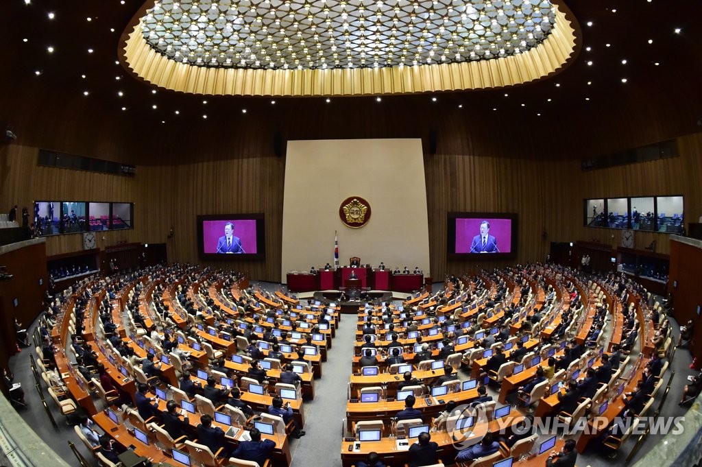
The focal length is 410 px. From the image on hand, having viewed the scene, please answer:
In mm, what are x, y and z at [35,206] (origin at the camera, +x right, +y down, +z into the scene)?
(-16553, -1402, 21516)

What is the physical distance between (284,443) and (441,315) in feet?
33.1

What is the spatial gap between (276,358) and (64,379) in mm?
4956

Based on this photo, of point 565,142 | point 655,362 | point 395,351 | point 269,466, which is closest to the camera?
point 269,466

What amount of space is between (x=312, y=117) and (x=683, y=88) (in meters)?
20.4

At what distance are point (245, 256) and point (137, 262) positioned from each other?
25.3 ft

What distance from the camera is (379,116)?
1128 inches

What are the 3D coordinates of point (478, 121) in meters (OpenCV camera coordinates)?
(8.95, -7.87, 28.73)

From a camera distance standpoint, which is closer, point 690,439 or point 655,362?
point 690,439

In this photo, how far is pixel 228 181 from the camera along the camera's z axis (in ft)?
98.0

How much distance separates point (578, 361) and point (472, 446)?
4187 mm

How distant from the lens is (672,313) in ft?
55.3

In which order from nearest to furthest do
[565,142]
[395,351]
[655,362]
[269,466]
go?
[269,466] → [655,362] → [395,351] → [565,142]

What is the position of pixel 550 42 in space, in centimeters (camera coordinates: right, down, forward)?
(941, -904, 1939)

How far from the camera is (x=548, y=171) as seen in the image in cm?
2903

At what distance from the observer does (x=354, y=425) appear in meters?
8.41

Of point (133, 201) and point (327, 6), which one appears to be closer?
point (327, 6)

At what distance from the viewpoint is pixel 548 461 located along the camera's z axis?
6.17 metres

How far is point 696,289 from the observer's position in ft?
45.4

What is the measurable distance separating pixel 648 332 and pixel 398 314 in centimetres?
864

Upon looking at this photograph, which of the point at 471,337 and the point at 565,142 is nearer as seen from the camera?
the point at 471,337

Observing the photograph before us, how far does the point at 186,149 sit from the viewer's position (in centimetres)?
3045

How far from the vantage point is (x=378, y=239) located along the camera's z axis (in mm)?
28188
